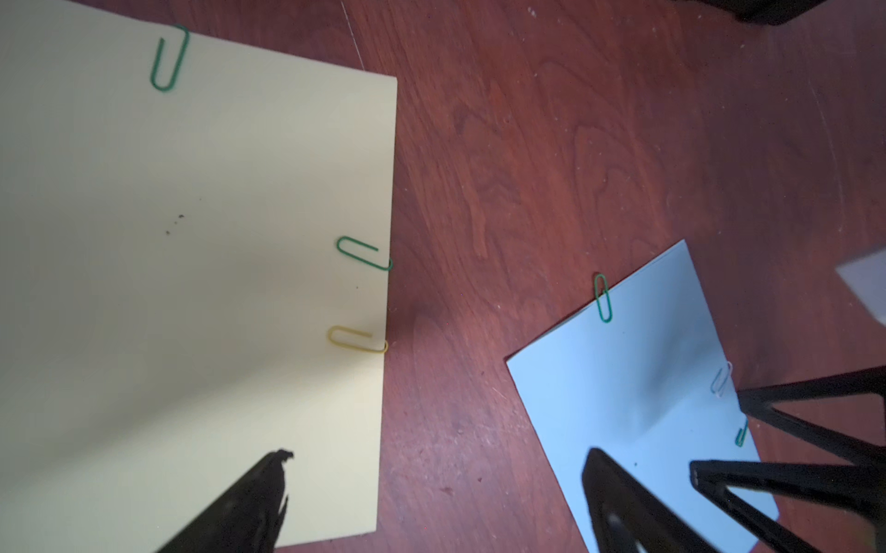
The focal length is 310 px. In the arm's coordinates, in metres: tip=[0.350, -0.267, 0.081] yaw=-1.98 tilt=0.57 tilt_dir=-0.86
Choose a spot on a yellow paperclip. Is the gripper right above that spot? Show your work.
Yellow paperclip: at (356, 340)
Where the gripper would land: (402, 396)
Error right in the picture: about -0.022 m
Error up in the picture: about 0.028 m
Picture right, in the arm's axes = (cos(yaw), sin(yaw)) = (cos(-1.98), sin(-1.98)) = (-0.398, -0.917)
Picture up, in the arm's axes = (-sin(yaw), cos(yaw)) = (0.917, -0.398)
Move = error right * picture right + error up * picture up = -0.022 * (-0.398, -0.917) + 0.028 * (0.917, -0.398) = (0.034, 0.009) m
Goal = tip + move = (0.350, -0.267) + (0.034, 0.009) = (0.384, -0.258) m
Distance to move = sqrt(0.034^2 + 0.009^2) = 0.035 m
Lined up (within 0.02 m)? 0.035 >= 0.02, so no
